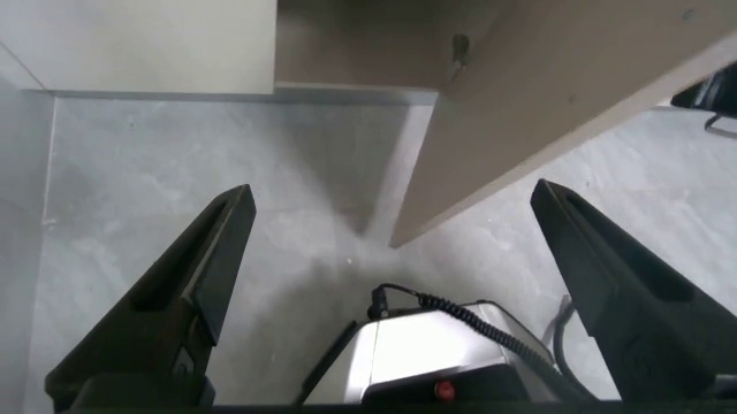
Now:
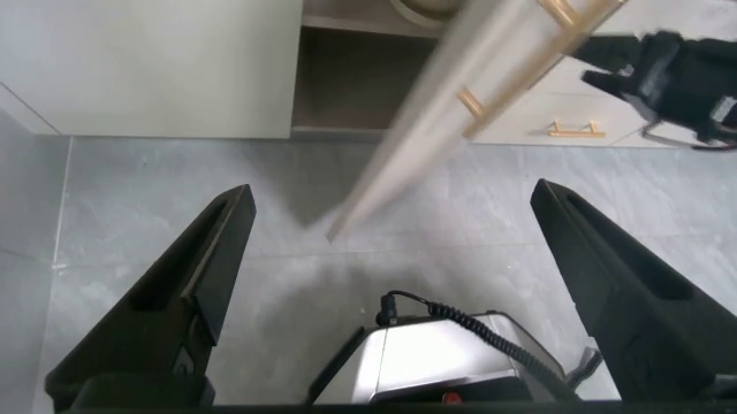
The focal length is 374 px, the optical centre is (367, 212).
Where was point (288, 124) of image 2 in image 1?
[271, 82]
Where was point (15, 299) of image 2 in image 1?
[8, 247]
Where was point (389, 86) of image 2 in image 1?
[369, 44]
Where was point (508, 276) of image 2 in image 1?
[489, 229]
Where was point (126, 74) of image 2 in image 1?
[111, 16]
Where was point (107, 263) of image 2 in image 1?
[98, 219]
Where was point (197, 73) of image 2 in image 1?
[181, 16]
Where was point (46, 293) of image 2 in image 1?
[38, 247]
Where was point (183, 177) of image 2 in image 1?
[170, 136]
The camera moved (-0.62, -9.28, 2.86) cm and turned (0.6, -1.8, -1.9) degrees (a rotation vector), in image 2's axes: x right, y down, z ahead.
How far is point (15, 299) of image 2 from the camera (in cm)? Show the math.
Same point in image 1: (8, 247)
Lens distortion: too large to triangulate
Depth ≈ 57.2 cm
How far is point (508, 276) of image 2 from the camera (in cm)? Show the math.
Same point in image 1: (489, 229)
Lens distortion: small
Corrected for the turn = (489, 229) rotated by (-0.6, 1.8, 1.9) degrees = (502, 237)
Disparity in y = 237 - 276 = -39 px
Pixels from centre = 237 - 212 = 25 px
Depth = (focal length * move down - pixels from centre * move ahead) / disparity = (374 * (-9.28) - 25 * 2.86) / (-39) = (-3470.72 - 71.5) / (-39) = -3542.22 / (-39) = 90.8 cm
